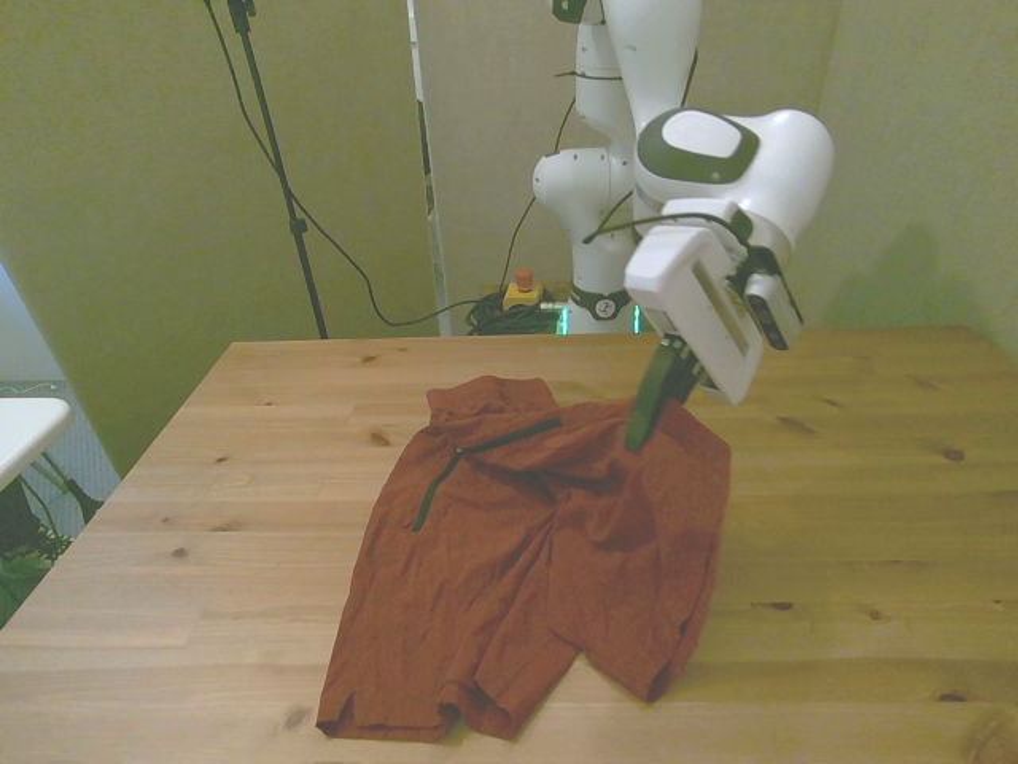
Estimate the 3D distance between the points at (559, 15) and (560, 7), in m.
0.02
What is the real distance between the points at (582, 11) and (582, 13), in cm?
0.3
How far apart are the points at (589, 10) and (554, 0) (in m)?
0.05
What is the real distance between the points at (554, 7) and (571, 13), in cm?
2.5
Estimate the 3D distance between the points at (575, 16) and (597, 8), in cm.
3.2
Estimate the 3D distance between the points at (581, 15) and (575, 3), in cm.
2.8
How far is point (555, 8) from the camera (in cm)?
81.9
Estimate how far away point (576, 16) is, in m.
0.82
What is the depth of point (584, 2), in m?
0.80
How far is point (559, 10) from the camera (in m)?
0.82
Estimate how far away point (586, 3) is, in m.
0.80
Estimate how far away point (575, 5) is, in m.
0.80
